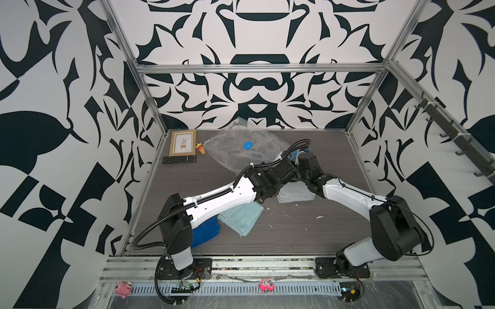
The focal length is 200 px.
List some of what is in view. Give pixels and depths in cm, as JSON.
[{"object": "wooden picture frame", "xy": [183, 142], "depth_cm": 114.5}, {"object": "black tv remote control", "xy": [165, 160], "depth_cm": 105.1}]
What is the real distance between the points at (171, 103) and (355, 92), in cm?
103.2
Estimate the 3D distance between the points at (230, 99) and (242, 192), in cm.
72.8
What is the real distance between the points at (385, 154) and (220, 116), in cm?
90.4
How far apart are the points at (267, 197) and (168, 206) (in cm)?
26.7
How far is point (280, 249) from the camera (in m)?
0.81
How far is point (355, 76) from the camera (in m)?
1.00
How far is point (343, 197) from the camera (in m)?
0.57
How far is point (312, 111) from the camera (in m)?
1.17
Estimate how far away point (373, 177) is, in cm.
106.4
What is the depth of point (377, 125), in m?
1.02
